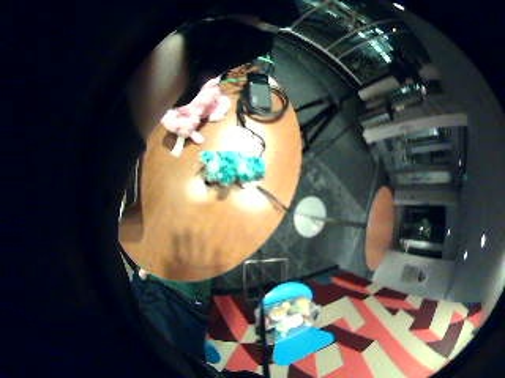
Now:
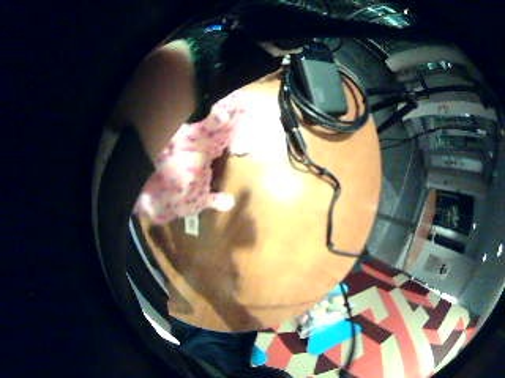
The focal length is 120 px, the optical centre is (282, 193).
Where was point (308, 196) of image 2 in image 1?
[244, 147]
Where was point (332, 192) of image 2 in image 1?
[259, 149]
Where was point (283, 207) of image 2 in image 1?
[228, 149]
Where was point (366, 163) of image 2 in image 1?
[288, 139]
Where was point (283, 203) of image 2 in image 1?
[228, 148]
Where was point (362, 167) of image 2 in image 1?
[284, 140]
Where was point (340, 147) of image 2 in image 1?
[268, 127]
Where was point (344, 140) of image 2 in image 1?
[272, 125]
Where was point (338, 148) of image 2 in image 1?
[267, 128]
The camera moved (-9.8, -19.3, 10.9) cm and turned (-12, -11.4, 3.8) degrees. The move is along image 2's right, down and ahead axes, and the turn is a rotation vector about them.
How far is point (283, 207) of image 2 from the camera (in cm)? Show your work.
Same point in image 1: (228, 149)
Lens distortion: too large to triangulate
Depth ≈ 18.1 cm
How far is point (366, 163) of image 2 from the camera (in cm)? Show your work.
Same point in image 1: (288, 139)
Lens distortion: too large to triangulate
Depth ≈ 20.9 cm
